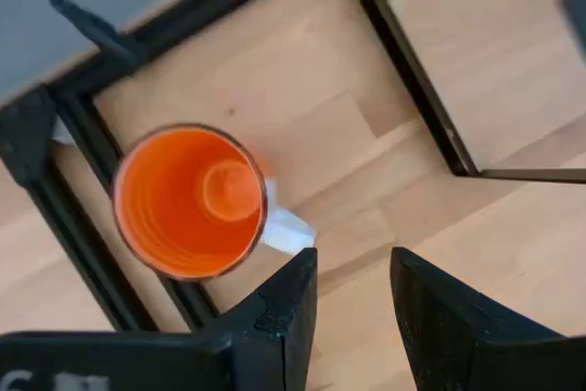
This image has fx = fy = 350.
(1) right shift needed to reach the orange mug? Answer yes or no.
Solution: no
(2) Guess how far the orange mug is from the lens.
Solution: 27.1 cm
